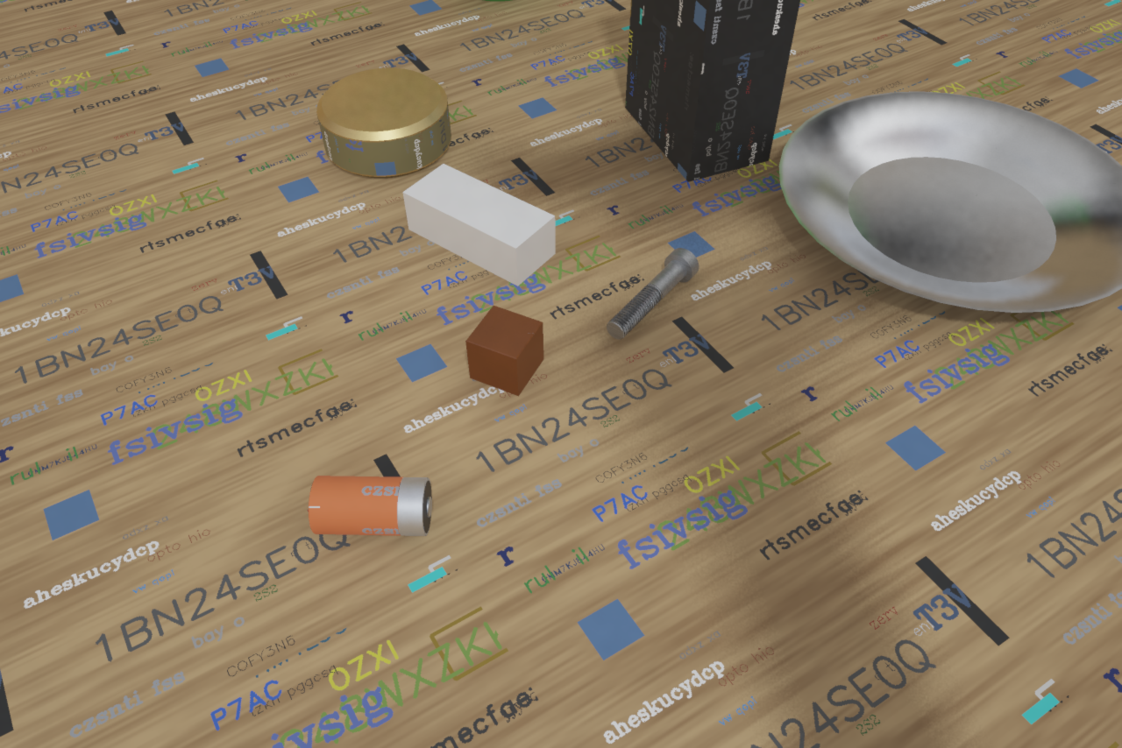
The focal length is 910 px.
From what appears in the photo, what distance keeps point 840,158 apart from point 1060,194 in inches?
5.29

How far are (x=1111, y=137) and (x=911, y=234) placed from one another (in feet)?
0.649

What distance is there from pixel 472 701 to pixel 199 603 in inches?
5.01

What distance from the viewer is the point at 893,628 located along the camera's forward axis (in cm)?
38.1

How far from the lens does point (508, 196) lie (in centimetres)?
53.3

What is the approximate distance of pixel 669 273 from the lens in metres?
0.507

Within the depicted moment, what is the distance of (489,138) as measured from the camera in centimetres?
62.3

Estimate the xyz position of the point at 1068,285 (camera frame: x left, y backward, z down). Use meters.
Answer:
(-0.279, -0.500, -0.048)

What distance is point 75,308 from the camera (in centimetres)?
51.2

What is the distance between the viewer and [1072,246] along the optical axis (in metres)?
0.533

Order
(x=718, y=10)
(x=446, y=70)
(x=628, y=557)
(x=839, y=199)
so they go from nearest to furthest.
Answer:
1. (x=628, y=557)
2. (x=718, y=10)
3. (x=839, y=199)
4. (x=446, y=70)

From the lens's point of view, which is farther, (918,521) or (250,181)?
(250,181)

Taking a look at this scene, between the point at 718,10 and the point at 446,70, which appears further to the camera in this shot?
the point at 446,70

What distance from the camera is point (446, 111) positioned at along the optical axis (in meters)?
0.594

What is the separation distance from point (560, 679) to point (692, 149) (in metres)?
0.343

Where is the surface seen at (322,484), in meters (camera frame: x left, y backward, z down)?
(0.105, -0.399, 0.049)

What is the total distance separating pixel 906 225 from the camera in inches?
21.74
